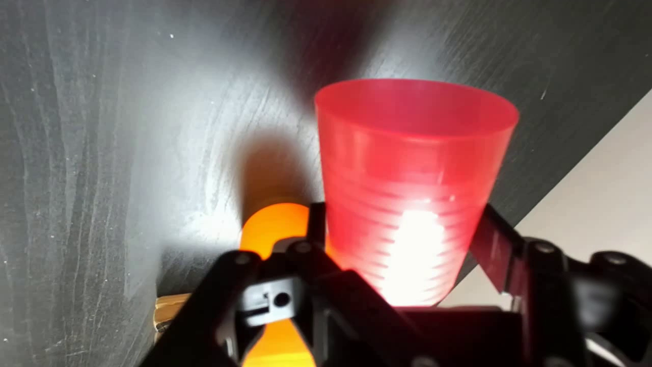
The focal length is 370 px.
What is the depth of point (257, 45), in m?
0.19
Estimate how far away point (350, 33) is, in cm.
19.6
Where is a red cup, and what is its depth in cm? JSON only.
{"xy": [415, 134], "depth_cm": 11.3}
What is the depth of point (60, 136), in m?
0.20
